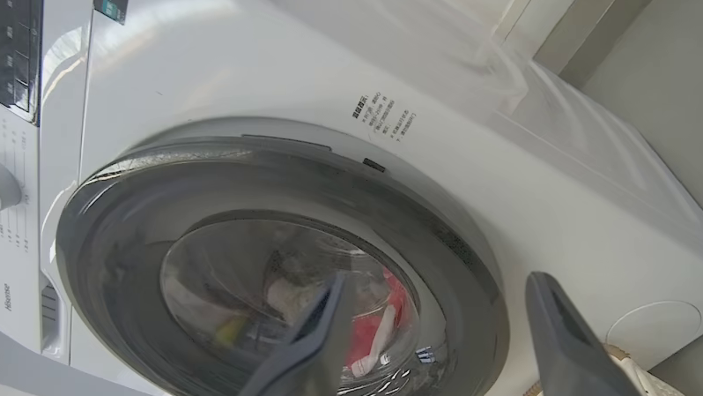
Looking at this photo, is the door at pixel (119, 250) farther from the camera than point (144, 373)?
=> no
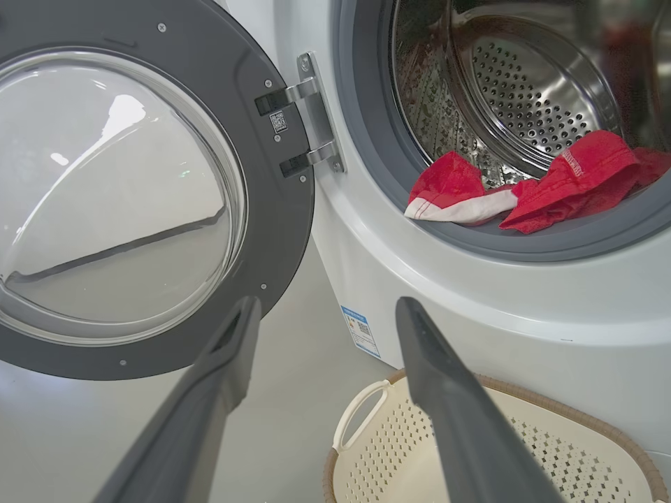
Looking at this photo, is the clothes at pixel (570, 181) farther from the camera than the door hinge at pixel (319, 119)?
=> no
